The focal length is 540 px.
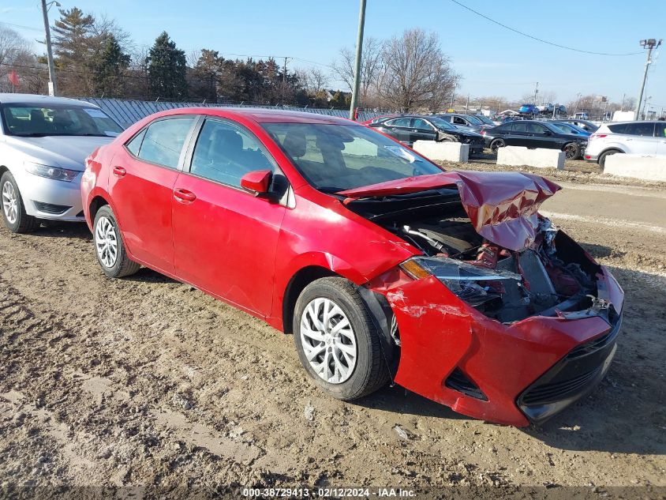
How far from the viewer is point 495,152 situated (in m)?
22.3

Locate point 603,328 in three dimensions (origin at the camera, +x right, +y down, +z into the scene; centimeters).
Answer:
(146, 43, 290)

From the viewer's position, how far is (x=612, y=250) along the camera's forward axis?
6.77 metres

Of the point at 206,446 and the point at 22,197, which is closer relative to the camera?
the point at 206,446

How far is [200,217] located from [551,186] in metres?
2.53

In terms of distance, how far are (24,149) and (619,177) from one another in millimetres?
14511

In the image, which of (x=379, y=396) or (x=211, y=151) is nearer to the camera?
(x=379, y=396)

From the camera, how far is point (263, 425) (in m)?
3.06

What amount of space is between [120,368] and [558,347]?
2.77m

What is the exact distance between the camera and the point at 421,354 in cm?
288

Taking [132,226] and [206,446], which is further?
[132,226]

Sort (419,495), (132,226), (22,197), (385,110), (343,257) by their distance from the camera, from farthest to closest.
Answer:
(385,110) → (22,197) → (132,226) → (343,257) → (419,495)

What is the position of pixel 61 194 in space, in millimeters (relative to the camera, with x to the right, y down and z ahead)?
(-3238, -658, 6401)

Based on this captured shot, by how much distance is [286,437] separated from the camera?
295 cm

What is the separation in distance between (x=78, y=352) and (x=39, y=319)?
0.80 m

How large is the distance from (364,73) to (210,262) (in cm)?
5759

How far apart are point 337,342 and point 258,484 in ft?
3.03

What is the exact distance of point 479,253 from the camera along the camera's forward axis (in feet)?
10.6

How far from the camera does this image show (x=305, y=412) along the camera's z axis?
3.20m

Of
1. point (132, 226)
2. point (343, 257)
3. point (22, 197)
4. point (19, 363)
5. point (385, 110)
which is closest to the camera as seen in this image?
point (343, 257)

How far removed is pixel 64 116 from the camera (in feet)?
25.3

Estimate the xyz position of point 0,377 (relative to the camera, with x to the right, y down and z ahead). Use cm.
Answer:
(-217, 83, 350)

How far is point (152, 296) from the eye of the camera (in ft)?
16.2
